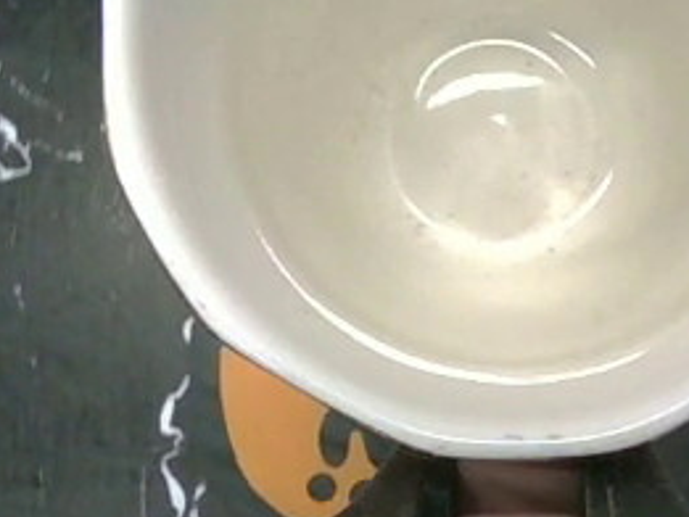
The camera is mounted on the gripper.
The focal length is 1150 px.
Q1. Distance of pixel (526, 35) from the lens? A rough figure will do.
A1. 14 centimeters.

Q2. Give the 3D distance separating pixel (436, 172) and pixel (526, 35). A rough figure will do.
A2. 2 centimeters.

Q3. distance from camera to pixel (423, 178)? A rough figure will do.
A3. 14 centimeters.

